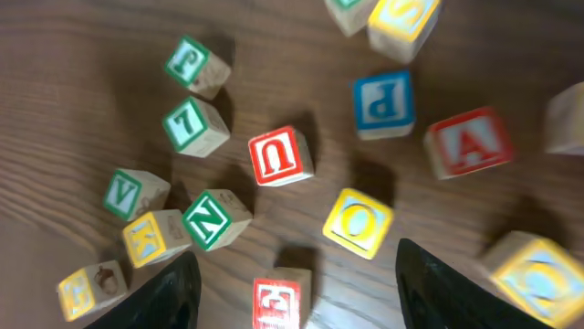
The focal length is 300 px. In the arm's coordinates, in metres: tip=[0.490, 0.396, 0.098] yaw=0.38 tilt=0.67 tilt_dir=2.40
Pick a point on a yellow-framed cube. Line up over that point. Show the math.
Yellow-framed cube: at (359, 220)
Where the gripper would land: (340, 242)
Offset right in the image ≈ 0.015 m
Offset up in the image ≈ 0.014 m
Image right, in the arm's axes = (cos(yaw), sin(yaw)) = (cos(0.38), sin(0.38)) = (0.929, 0.371)
Image up, in the arm's axes = (-sin(yaw), cos(yaw)) = (-0.371, 0.929)
Move = offset right * image right + offset up * image up = 0.015 * (0.929, 0.371) + 0.014 * (-0.371, 0.929) = (0.009, 0.019) m
Goal = tip + move = (0.490, 0.396) + (0.009, 0.019) = (0.499, 0.415) m
Length of the move = sqrt(0.009^2 + 0.019^2) = 0.021 m
Lined up to begin with (within 0.02 m)? 0.021 >= 0.02, so no
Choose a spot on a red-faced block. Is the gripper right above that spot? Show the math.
Red-faced block: at (467, 142)
Where the gripper would land: (340, 242)
Offset right in the image ≈ 0.070 m
Offset up in the image ≈ 0.054 m
Image right, in the arm's axes = (cos(yaw), sin(yaw)) = (cos(0.38), sin(0.38)) = (0.929, 0.371)
Image up, in the arm's axes = (-sin(yaw), cos(yaw)) = (-0.371, 0.929)
Move = offset right * image right + offset up * image up = 0.070 * (0.929, 0.371) + 0.054 * (-0.371, 0.929) = (0.045, 0.076) m
Goal = tip + move = (0.490, 0.396) + (0.045, 0.076) = (0.535, 0.472) m
Length of the move = sqrt(0.045^2 + 0.076^2) = 0.088 m
Lined up (within 0.02 m)? 0.088 >= 0.02, so no
